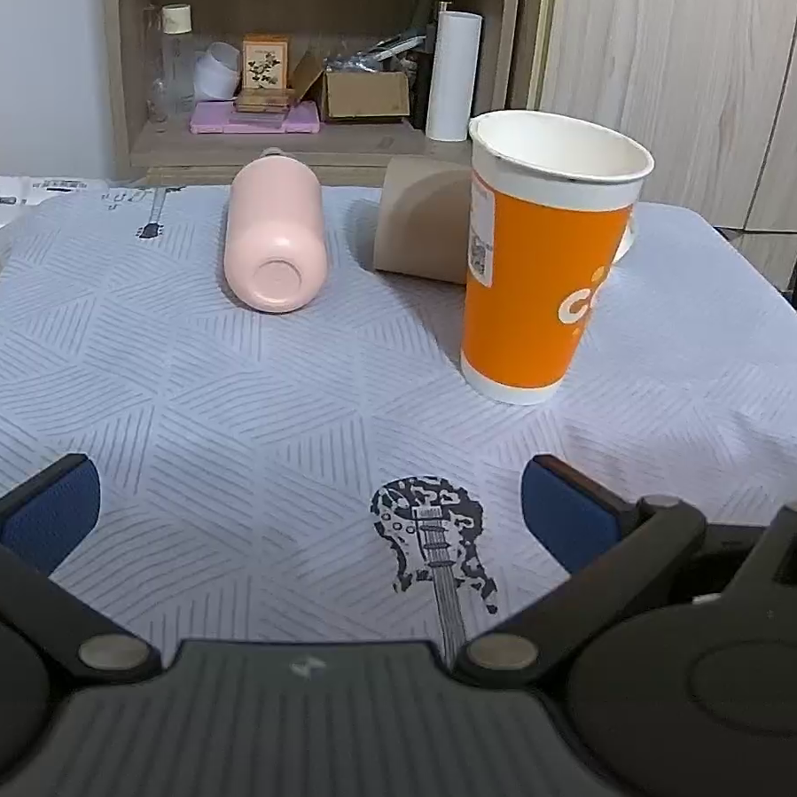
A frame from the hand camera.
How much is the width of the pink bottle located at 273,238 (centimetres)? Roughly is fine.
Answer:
Close to 6 cm.
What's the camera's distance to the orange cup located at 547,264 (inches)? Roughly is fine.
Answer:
Estimated at 11 in.
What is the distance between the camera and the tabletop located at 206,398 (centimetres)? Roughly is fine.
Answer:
That's 32 cm.
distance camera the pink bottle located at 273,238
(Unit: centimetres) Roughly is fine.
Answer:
36 cm or so.
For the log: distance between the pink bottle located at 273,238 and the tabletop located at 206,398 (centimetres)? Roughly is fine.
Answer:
It comes to 10 cm.
